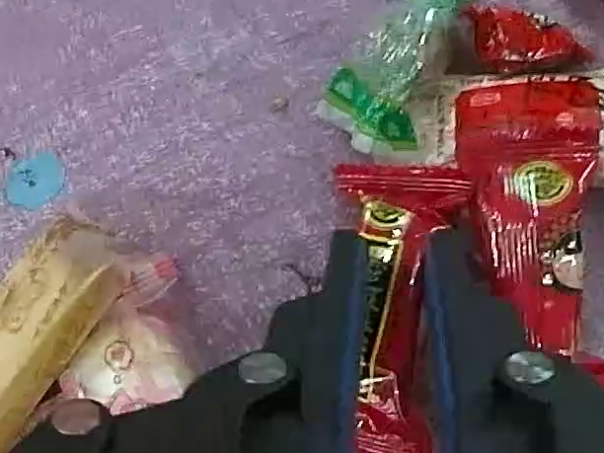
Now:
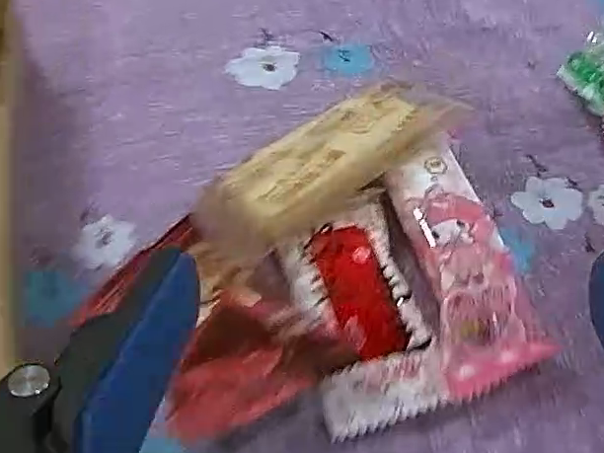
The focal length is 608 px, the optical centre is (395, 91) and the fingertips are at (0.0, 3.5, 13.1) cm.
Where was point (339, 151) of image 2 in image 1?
out of view
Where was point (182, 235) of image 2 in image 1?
out of view
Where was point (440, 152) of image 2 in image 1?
[125, 330]
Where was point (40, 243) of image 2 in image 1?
out of view
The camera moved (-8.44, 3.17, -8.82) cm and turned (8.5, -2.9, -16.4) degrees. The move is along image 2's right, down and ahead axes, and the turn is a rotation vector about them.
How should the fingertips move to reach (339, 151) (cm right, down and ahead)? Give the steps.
Same point in image 1: out of view, so can't triangulate
Estimated depth ≈ 19.0 cm
Right of the camera = (x − centre x) × depth / focal length = (339 − 395) × 19.0 / 608 = -1.8 cm
Down from the camera = (y − centre y) × depth / focal length = (151 − 91) × 19.0 / 608 = 1.9 cm
From the fingertips = (right, down, depth) − fingertips = (-1.8, 1.9, 19.0) − (0.0, 3.5, 13.1) = (-1.8, -1.6, 5.9) cm
Would closing now pinch that exact spot? no
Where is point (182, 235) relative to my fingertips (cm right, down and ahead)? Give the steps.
Same point in image 1: out of view, so can't triangulate
Estimated depth ≈ 17.2 cm
Right of the camera ≈ -6.4 cm
Down from the camera ≈ 4.3 cm
From the fingertips = (right, down, depth) − fingertips = (-6.4, 4.3, 17.2) − (0.0, 3.5, 13.1) = (-6.4, 0.8, 4.1) cm
Would closing now pinch that exact spot? no
